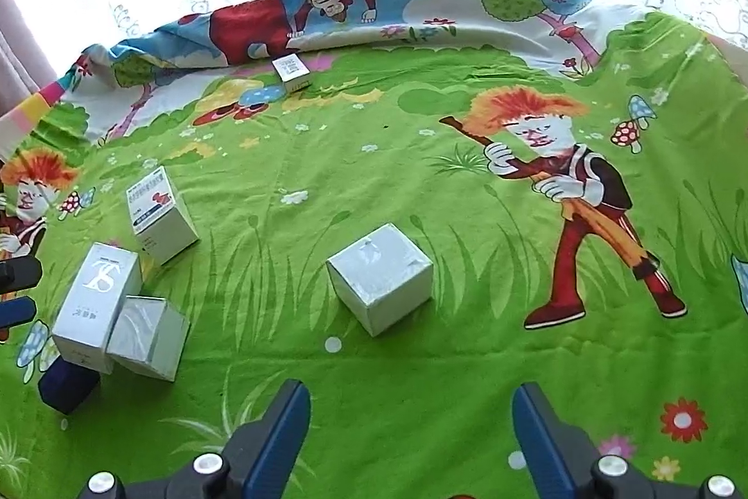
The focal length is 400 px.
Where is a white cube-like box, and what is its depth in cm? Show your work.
Pixel: (379, 275)
Edges: (358, 240), (408, 313)
Span in the image = sqrt((408 - 358)**2 + (313 - 240)**2) = 88 px
Physical span ~ 4.9 cm
Depth = focal length * physical span / span in the image = 400 * 4.9 / 88 = 22.3 cm
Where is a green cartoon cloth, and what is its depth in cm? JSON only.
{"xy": [600, 197], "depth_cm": 27.4}
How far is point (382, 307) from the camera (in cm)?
20.5
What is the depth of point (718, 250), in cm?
21.5
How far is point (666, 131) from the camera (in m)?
0.27
